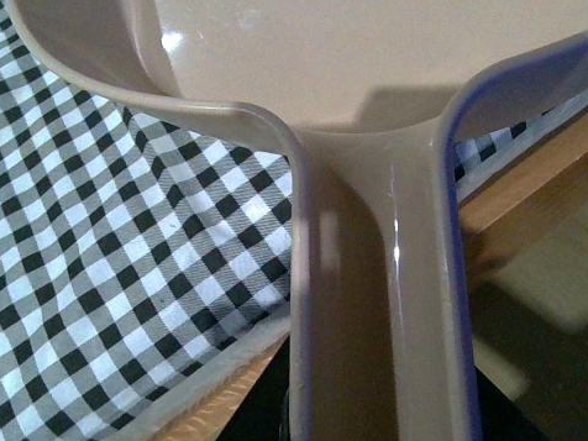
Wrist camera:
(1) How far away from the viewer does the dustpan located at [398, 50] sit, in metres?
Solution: 0.169 metres
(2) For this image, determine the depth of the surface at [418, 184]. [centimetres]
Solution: 9.2 centimetres
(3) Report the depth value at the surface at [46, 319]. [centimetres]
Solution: 24.3 centimetres
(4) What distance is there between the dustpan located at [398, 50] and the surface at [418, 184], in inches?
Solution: 3.7 inches
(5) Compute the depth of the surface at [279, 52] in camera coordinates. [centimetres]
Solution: 18.2 centimetres
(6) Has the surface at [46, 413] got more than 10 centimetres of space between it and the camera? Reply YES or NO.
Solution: YES
